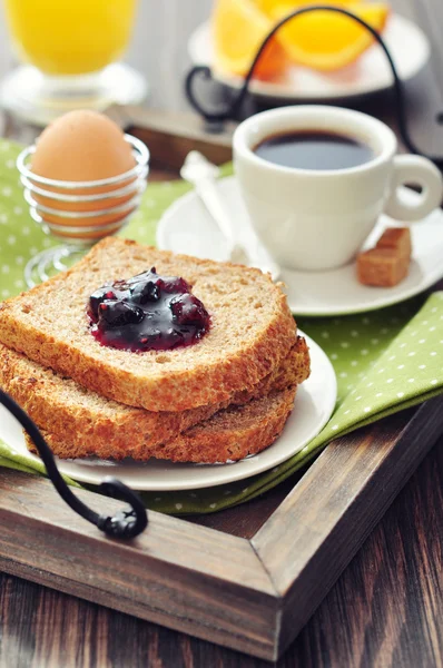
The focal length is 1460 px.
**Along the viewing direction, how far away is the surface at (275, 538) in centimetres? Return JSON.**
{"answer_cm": 49.3}

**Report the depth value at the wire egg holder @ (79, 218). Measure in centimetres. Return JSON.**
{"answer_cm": 64.9}

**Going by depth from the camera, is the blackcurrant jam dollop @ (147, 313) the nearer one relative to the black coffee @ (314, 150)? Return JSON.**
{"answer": true}

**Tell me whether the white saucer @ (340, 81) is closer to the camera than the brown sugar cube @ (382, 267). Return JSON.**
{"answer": false}

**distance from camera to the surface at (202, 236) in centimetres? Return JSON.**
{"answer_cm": 67.5}

